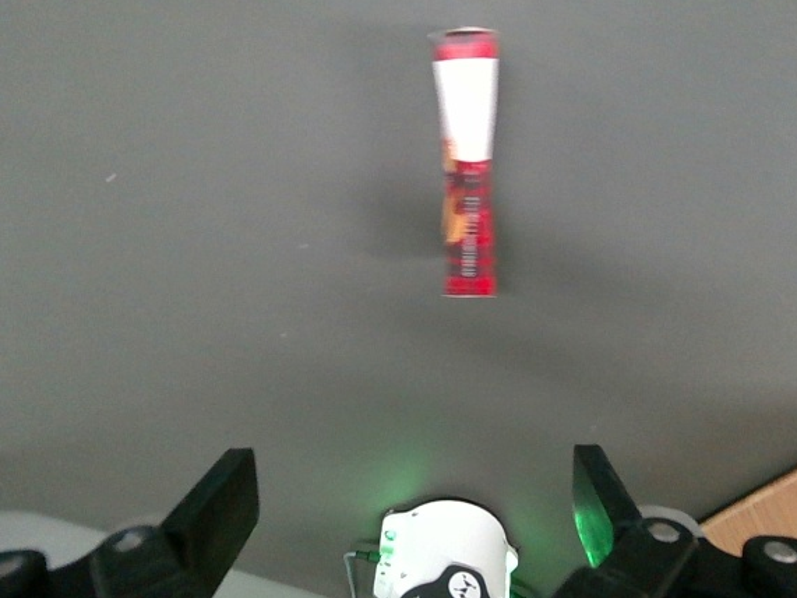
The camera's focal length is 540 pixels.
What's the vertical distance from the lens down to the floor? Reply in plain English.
The camera is at 521 millimetres.
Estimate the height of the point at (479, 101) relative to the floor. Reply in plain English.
Its height is 98 millimetres.
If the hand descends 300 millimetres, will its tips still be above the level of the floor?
yes
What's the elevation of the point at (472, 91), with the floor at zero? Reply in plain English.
Its height is 100 millimetres.
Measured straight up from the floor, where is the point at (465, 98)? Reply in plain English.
Its height is 101 millimetres.
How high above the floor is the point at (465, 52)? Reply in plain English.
Its height is 100 millimetres.
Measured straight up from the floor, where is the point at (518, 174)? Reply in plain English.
It's 0 millimetres up.
